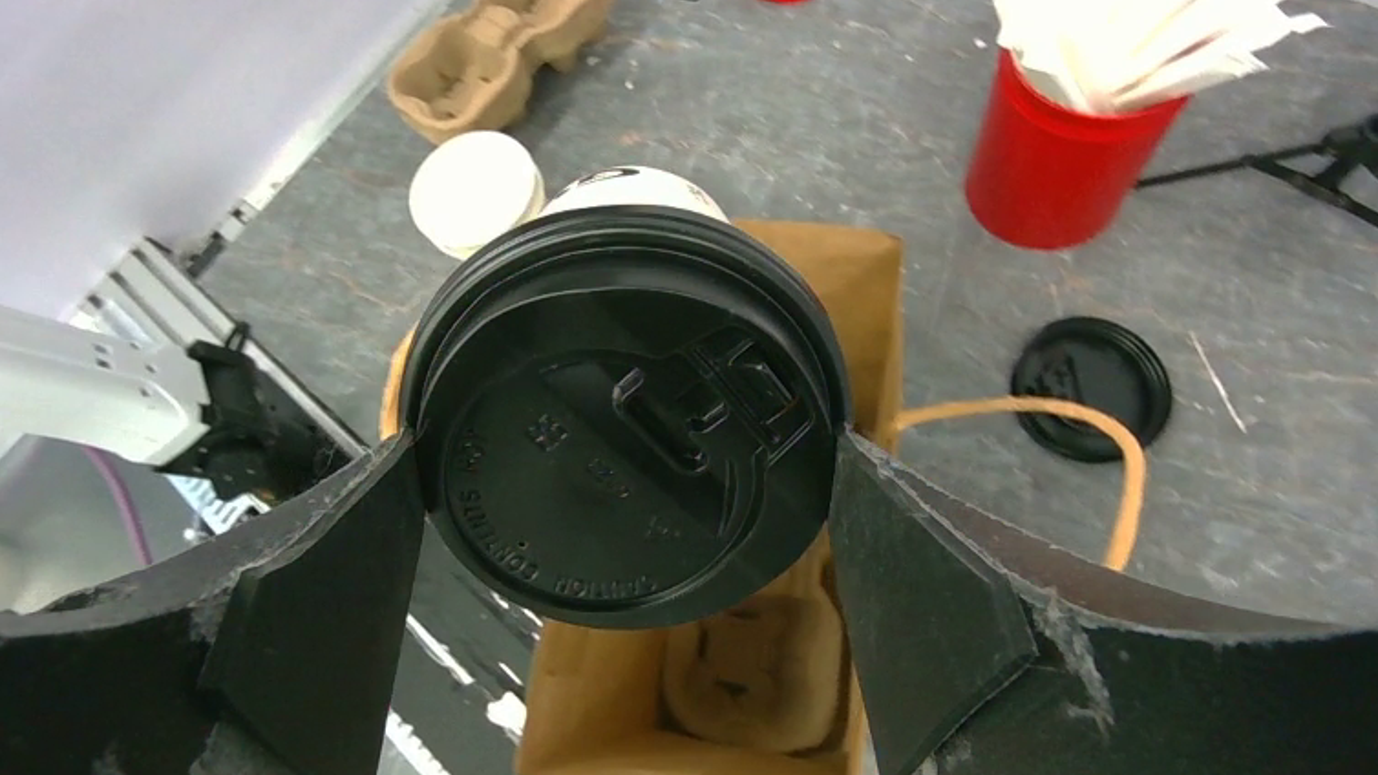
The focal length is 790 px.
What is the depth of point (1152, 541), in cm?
48.0
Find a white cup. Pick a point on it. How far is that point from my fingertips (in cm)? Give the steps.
Where the fingertips would meet: pixel (627, 451), depth ≈ 15.0 cm
White cup: pixel (476, 191), depth ≈ 53.1 cm
Forward = object depth - fingertip depth = 53.1 - 15.0 = 38.1 cm
Right of the fingertips ≈ -10.6 cm
Down from the fingertips ≈ -13.2 cm
Total distance = √(forward² + right² + down²) = √(38.1² + (-10.6)² + (-13.2)²) = 41.7 cm
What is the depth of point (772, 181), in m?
0.626
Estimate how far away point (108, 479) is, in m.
0.668
